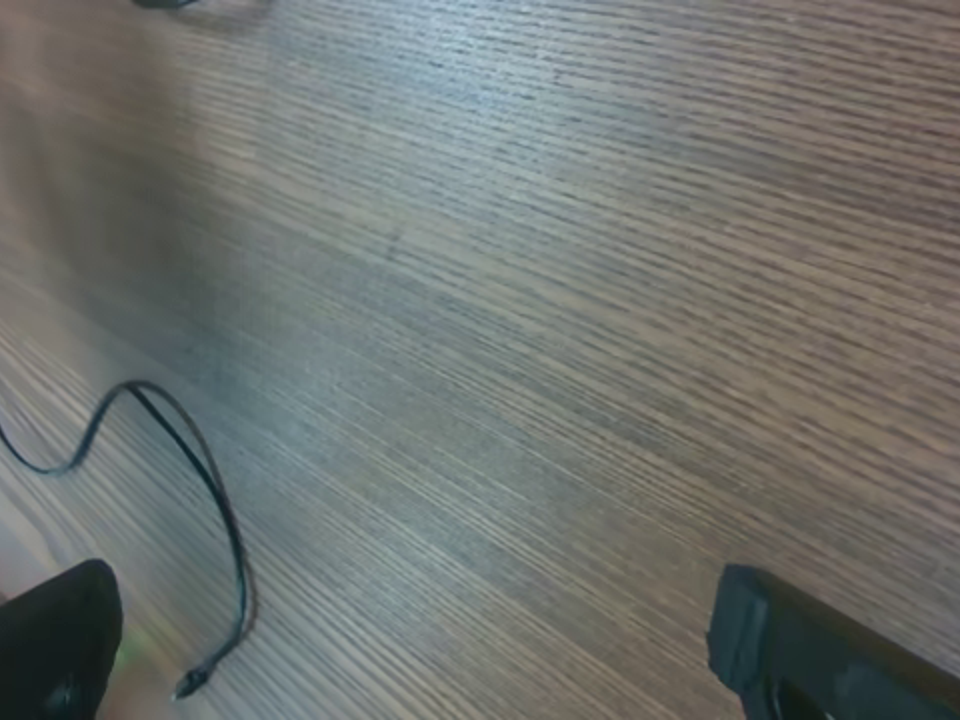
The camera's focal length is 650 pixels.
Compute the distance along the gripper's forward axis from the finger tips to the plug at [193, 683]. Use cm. 14.6 centimeters along the approach axis.
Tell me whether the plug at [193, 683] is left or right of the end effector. Pretty sure it's left.
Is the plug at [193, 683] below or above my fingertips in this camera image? In the camera image, the plug at [193, 683] is below the fingertips.
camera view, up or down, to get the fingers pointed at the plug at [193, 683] Nudge it down.
